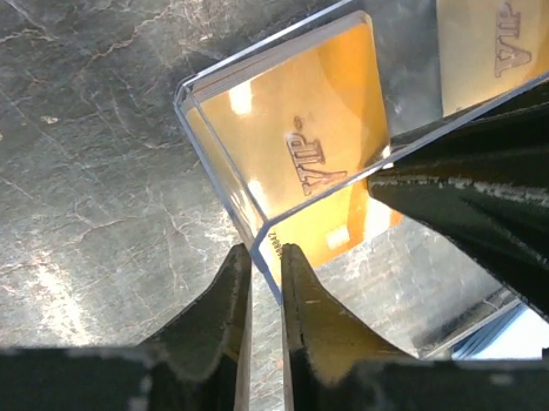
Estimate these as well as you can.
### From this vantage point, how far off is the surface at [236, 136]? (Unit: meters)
~0.148 m

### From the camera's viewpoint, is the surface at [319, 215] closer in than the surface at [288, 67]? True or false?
False

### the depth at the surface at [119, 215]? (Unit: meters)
~0.157 m

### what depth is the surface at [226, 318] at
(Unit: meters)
~0.091 m

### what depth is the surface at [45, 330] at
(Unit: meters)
~0.174 m

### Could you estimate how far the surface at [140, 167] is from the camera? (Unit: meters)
~0.149 m

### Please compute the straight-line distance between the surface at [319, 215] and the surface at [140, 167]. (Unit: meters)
~0.061 m

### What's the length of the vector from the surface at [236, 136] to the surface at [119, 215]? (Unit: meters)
~0.044 m

